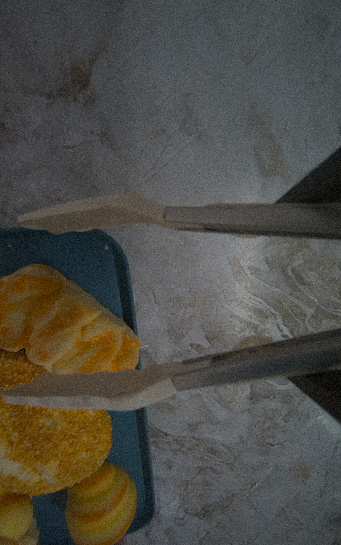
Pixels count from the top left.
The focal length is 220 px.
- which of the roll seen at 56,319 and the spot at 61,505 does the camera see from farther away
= spot at 61,505
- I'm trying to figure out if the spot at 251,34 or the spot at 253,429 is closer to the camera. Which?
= spot at 251,34
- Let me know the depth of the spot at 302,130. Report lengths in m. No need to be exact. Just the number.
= 0.19
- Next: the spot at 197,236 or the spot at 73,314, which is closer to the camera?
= spot at 73,314
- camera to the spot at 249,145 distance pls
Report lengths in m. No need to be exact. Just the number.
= 0.19
